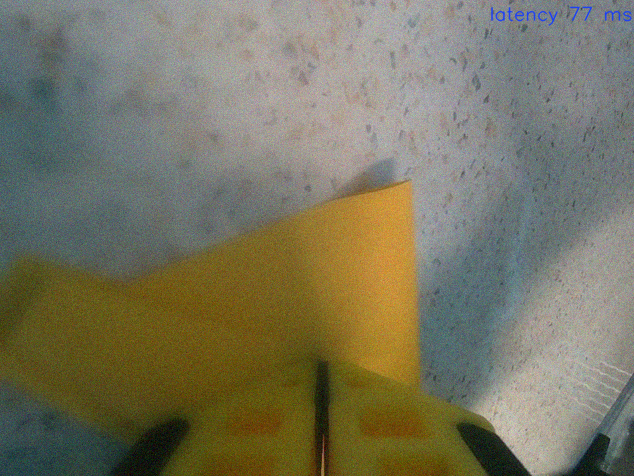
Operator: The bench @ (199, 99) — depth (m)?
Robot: Its depth is about 0.060 m.
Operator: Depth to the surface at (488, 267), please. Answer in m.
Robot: Looks like 0.140 m.
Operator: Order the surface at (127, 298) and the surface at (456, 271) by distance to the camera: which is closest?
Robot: Going with the surface at (127, 298).
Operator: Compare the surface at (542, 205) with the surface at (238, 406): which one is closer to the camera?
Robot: The surface at (238, 406) is in front.
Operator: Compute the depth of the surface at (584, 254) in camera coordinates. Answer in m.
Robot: Roughly 0.215 m from the viewpoint.
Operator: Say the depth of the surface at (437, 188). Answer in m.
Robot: Around 0.107 m.
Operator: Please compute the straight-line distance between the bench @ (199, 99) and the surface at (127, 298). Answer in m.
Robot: Somewhere around 0.033 m.
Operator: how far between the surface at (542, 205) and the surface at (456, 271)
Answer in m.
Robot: I get 0.063 m.
